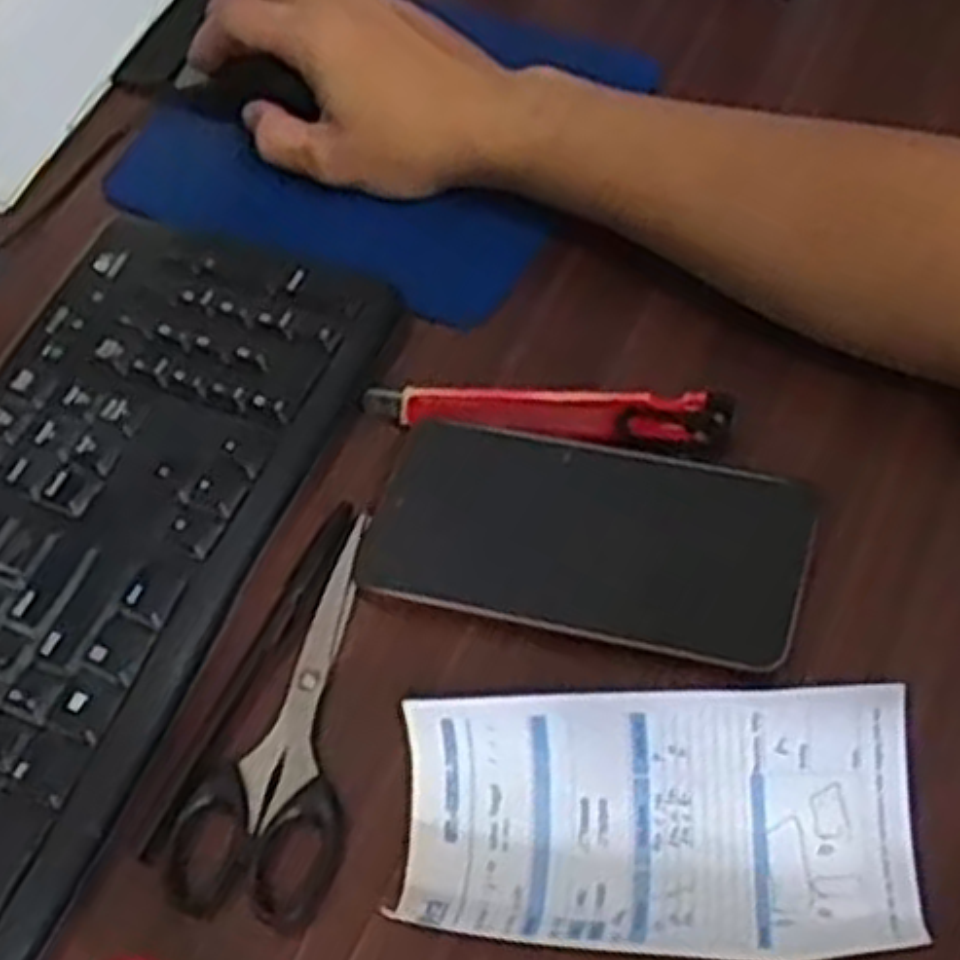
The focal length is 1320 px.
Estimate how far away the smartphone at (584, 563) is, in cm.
48.6
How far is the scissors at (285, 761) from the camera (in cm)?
46.6
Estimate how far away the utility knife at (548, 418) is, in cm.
51.2
